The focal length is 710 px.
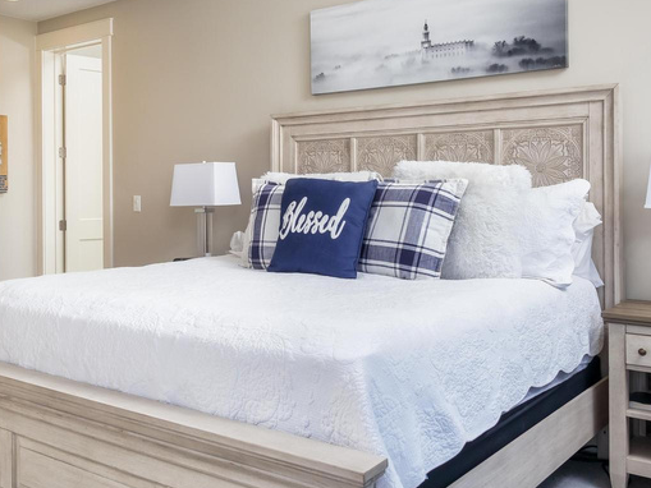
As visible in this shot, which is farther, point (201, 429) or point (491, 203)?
point (491, 203)

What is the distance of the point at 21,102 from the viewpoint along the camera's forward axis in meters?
5.33

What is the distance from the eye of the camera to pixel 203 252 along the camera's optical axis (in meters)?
4.33

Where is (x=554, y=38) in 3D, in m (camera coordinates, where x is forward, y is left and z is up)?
(3.26, -1.04, 0.94)

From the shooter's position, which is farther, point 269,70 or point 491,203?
point 269,70

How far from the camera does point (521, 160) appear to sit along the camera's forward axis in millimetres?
3305

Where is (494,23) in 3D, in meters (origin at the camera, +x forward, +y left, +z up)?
(3.40, -0.80, 1.06)

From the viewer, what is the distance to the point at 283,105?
4.21 m

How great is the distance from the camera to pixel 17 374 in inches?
86.0

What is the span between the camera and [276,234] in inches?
121

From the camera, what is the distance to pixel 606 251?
10.3 ft

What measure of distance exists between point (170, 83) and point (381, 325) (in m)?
3.44

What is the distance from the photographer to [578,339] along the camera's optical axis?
2720mm

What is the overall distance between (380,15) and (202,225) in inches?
64.0

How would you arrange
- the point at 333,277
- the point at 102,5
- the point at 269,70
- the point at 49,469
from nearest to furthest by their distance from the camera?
the point at 49,469, the point at 333,277, the point at 269,70, the point at 102,5

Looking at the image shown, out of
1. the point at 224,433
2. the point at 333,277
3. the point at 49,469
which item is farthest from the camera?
the point at 333,277

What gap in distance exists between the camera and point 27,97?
540cm

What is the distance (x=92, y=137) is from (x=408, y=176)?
347 centimetres

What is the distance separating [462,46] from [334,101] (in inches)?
31.8

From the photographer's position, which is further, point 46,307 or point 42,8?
point 42,8

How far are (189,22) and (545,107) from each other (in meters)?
2.47

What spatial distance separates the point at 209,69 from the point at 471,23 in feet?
5.93

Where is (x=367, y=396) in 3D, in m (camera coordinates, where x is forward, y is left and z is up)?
(1.55, -0.09, -0.33)
